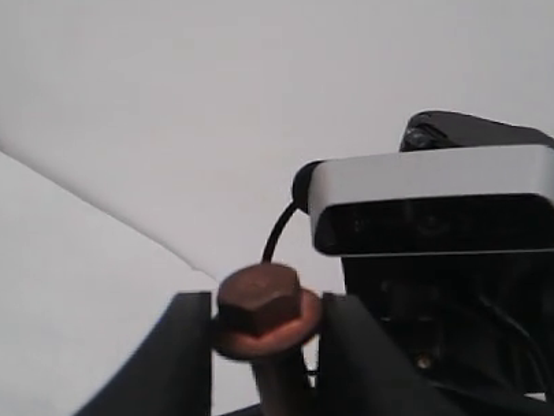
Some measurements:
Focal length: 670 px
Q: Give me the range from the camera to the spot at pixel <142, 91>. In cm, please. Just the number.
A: 77.6
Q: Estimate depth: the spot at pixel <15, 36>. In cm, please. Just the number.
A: 79.3
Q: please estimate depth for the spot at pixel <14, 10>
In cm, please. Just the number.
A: 78.3
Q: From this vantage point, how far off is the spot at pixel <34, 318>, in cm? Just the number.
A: 60.5
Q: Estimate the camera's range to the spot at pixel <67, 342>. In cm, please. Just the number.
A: 59.8
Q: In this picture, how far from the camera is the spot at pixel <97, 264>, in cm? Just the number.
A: 73.0
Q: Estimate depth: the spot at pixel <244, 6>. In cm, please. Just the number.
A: 71.9
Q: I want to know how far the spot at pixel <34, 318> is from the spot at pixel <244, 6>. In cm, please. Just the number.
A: 38.1
